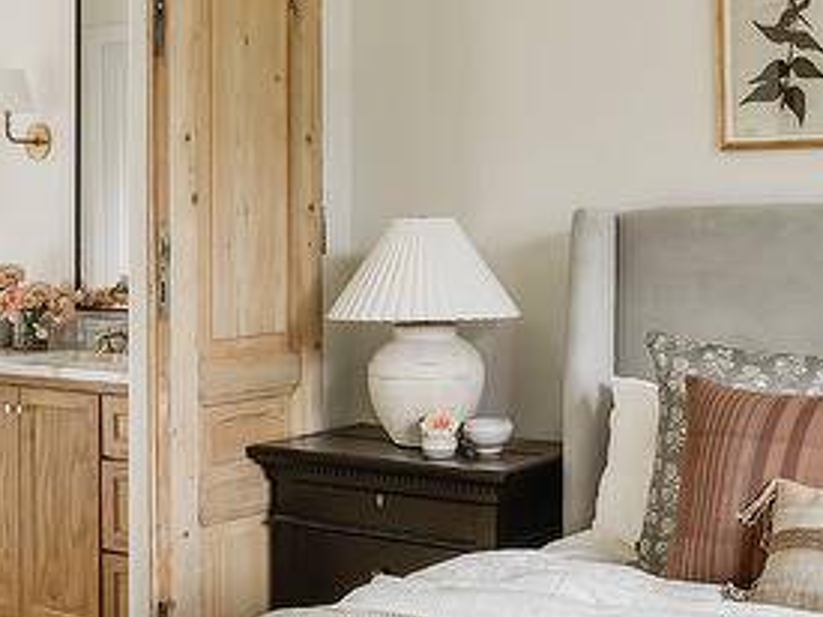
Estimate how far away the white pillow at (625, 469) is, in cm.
341.8
